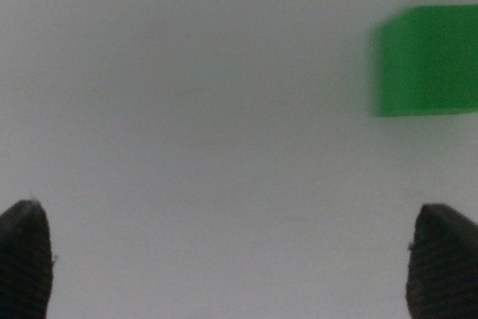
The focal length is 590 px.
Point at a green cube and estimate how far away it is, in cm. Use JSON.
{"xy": [445, 41], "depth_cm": 27.4}
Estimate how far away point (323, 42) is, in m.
0.333
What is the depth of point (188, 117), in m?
0.320
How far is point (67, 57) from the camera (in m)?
0.314
